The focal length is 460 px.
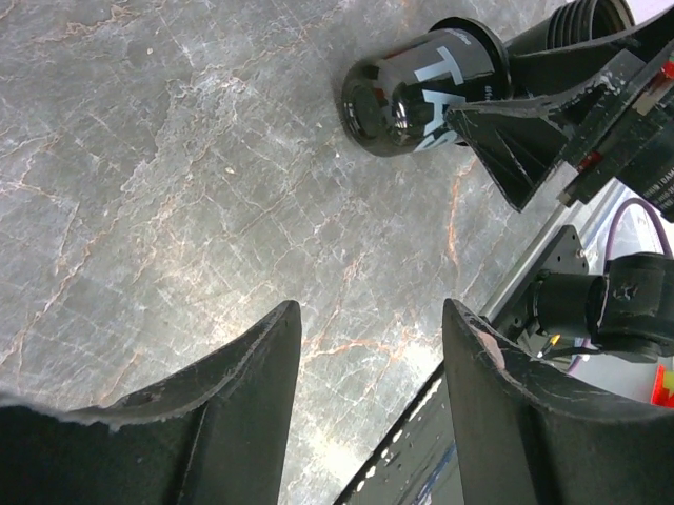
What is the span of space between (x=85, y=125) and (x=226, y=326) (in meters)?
0.13

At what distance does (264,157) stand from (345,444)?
8.15 inches

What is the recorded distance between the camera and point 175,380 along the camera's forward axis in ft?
0.29

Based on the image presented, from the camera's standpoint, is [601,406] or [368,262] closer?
[601,406]

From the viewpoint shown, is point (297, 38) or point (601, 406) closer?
point (601, 406)

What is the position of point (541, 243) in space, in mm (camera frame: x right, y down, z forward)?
(218, -9, 467)

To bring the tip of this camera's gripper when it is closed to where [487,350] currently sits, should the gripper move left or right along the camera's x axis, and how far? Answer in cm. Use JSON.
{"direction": "right", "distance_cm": 2.2}

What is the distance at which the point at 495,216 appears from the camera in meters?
0.42

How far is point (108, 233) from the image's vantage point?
243 mm

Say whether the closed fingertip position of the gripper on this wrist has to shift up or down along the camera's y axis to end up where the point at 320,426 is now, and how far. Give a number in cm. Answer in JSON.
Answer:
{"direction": "down", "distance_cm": 10.1}

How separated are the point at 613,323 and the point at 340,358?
8.85 inches

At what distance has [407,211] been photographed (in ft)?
1.18

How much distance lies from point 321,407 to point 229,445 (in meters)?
0.25

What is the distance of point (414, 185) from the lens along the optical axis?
1.195 ft

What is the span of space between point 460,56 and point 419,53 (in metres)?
0.03

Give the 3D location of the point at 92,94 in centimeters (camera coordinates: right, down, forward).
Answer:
(-12.2, -8.0, 23.8)

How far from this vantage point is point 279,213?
0.975ft

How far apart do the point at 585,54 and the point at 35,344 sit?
33.3 centimetres

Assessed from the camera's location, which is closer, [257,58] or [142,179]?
[142,179]

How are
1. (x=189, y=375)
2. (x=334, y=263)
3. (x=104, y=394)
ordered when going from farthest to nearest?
1. (x=334, y=263)
2. (x=104, y=394)
3. (x=189, y=375)

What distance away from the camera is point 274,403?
109 millimetres

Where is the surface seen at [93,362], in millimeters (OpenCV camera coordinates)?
(-122, 55, 238)

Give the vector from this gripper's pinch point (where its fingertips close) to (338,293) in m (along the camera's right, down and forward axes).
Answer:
(-0.009, 0.010, 0.174)

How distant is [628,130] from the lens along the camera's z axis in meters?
0.19

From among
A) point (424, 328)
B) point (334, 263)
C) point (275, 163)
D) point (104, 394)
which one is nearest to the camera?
point (104, 394)

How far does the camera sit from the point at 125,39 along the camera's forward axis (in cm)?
24.7

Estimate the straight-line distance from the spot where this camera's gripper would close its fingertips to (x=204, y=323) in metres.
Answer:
0.15
